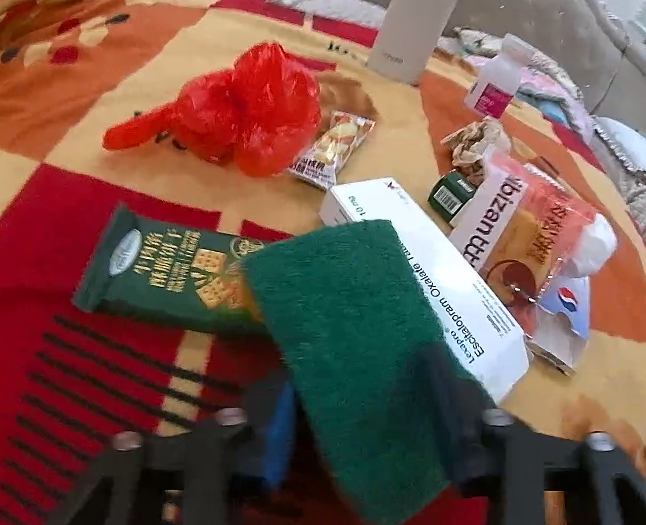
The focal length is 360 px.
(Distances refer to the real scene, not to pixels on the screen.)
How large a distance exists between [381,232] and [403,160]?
0.458ft

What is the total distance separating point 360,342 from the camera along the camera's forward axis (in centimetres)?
10.5

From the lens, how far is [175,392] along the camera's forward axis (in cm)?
11.3

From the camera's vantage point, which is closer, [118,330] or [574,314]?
[118,330]

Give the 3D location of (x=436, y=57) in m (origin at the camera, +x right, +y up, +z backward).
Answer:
(0.166, 0.318, -0.463)

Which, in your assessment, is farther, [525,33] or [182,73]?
[525,33]

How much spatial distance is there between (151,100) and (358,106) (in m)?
0.17

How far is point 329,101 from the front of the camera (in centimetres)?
26.7

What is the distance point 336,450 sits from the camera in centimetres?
9.2

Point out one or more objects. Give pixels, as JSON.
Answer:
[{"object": "blanket-covered table", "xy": [21, 293]}]

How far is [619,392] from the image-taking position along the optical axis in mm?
161

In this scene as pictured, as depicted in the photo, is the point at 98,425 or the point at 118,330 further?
the point at 118,330

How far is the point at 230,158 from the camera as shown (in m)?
0.18

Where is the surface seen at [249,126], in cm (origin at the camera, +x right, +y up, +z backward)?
(-3.8, 6.8, -16.8)

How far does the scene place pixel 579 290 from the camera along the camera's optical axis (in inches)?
7.16

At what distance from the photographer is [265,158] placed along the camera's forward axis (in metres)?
0.17

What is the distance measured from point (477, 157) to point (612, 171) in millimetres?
1245

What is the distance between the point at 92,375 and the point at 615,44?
2.06 m
